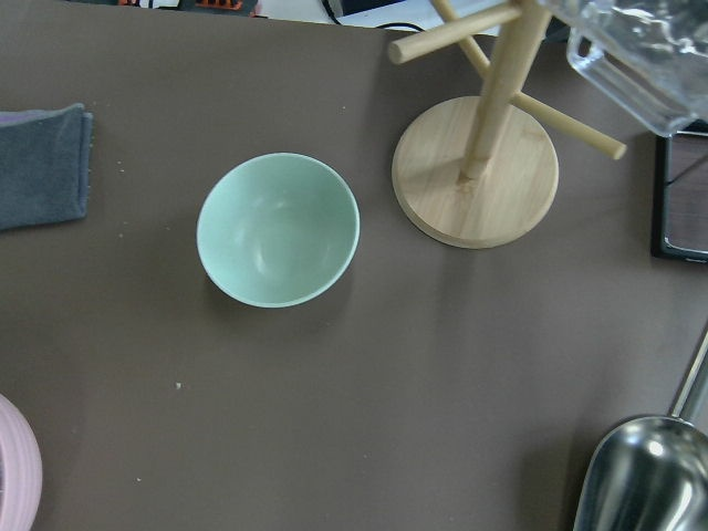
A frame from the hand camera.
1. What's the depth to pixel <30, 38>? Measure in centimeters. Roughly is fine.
Approx. 55 centimeters.
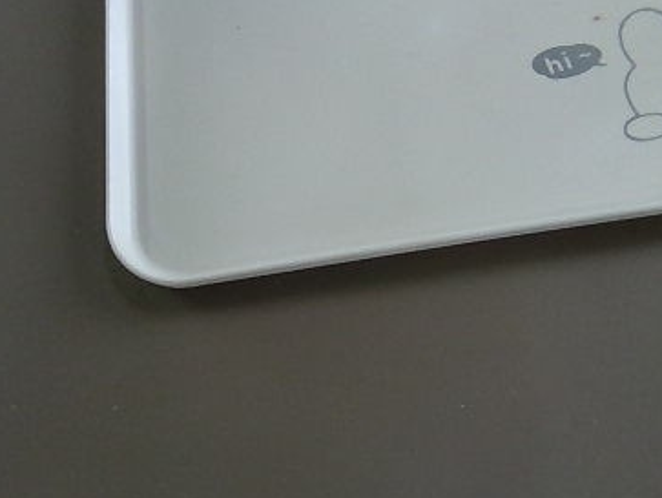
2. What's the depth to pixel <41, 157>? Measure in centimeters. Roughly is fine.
Approx. 39 centimeters.
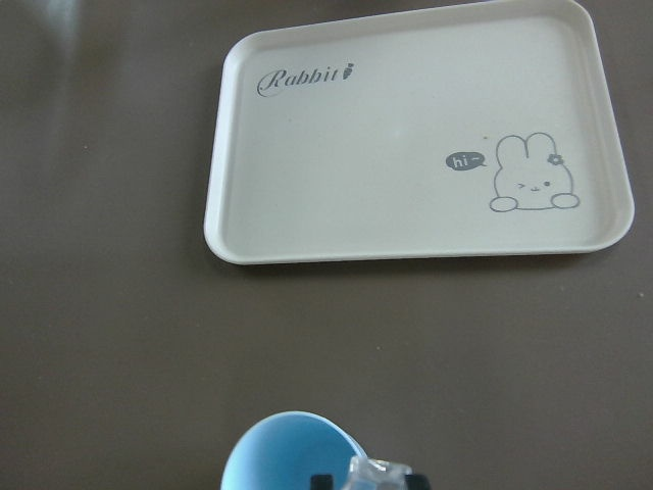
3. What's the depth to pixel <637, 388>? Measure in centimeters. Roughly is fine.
Approx. 28 centimeters.
